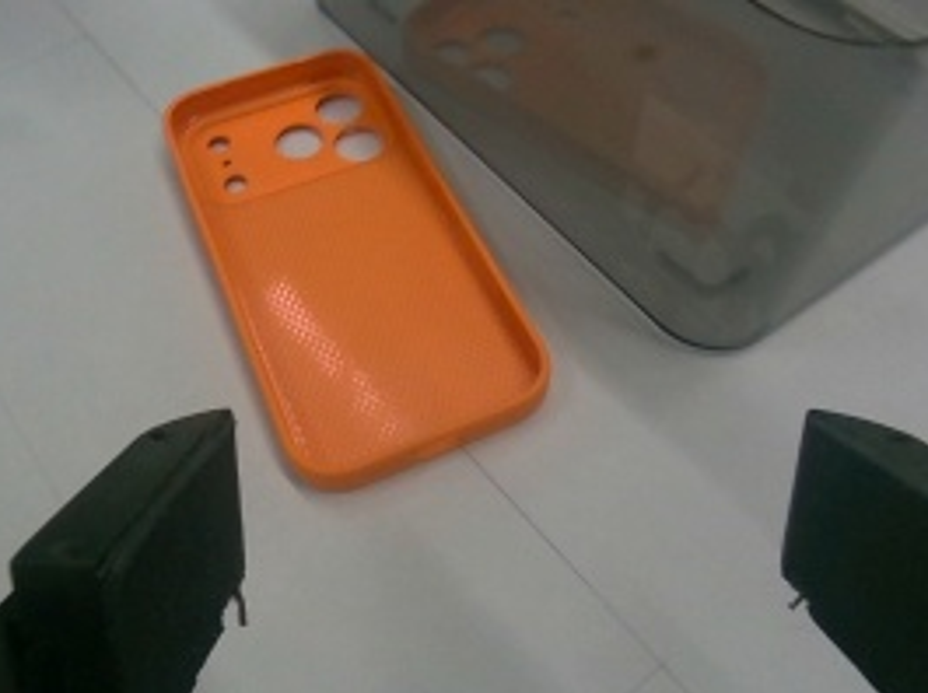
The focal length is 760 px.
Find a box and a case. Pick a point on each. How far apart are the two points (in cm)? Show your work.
Box: at (723, 145), depth ≈ 16.4 cm
Case: at (358, 264), depth ≈ 23.1 cm
Difference in the image plane ≈ 8.7 cm
Depth difference = 23.1 − 16.4 = 6.7 cm
Total distance = √(difference in the image plane² + depth difference²) = √(8.7² + 6.7²) = 11.0 cm
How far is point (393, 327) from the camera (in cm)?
22.1
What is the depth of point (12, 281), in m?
0.236
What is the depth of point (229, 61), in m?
0.285
